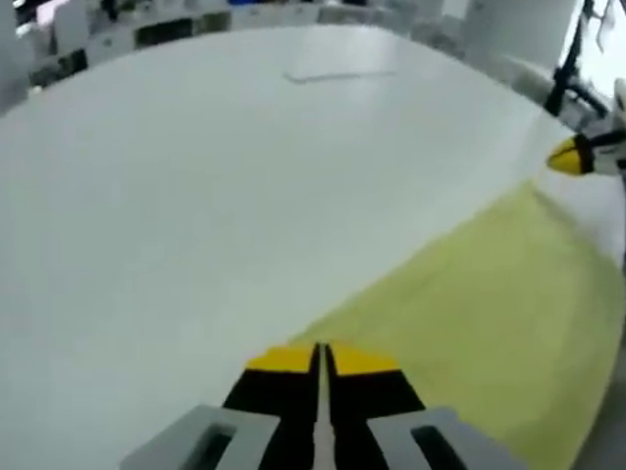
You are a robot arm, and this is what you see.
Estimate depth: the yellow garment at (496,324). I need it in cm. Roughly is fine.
That's 17 cm.
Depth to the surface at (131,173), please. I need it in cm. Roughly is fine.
Its depth is about 25 cm.
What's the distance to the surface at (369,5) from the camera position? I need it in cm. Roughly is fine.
About 211 cm from the camera.
